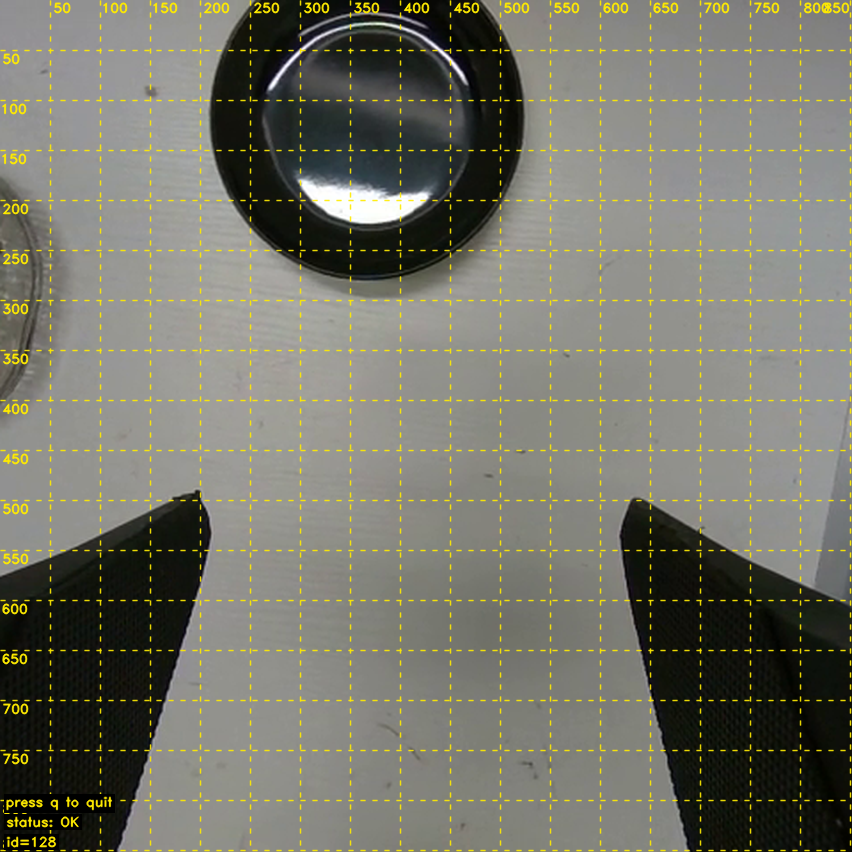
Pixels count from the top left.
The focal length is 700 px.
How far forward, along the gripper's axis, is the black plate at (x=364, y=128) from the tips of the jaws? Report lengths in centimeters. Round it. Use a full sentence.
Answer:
The along-axis distance from the fingertips to the black plate at (x=364, y=128) works out to 25 cm.
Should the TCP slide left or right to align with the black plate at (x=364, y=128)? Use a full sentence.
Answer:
The black plate at (x=364, y=128) is positioned to the gripper's left.
